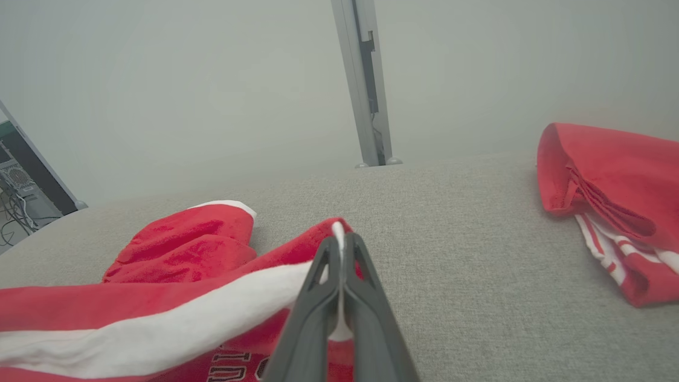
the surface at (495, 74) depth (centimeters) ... 56.6
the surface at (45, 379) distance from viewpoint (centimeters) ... 14.7
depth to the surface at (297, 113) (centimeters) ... 67.3
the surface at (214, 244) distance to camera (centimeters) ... 22.6
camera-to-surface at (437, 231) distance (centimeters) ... 25.1
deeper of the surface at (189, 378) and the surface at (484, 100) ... surface at (484, 100)
